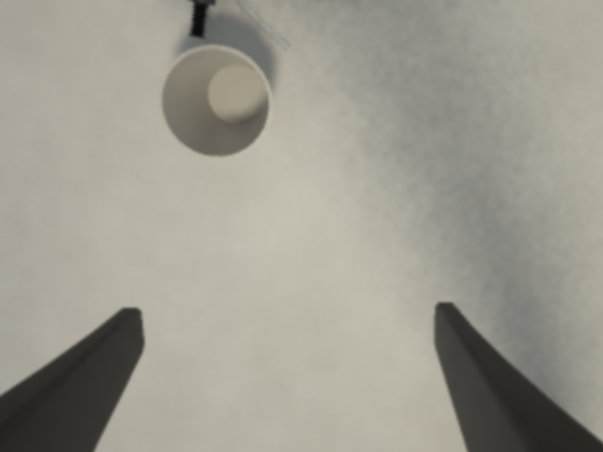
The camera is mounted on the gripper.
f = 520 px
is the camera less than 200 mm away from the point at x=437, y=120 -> no
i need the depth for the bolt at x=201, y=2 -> roughly 440 mm
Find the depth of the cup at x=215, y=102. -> roughly 482 mm
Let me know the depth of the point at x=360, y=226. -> roughly 518 mm
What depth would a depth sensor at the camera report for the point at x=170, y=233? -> roughly 529 mm
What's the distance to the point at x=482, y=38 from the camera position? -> roughly 455 mm
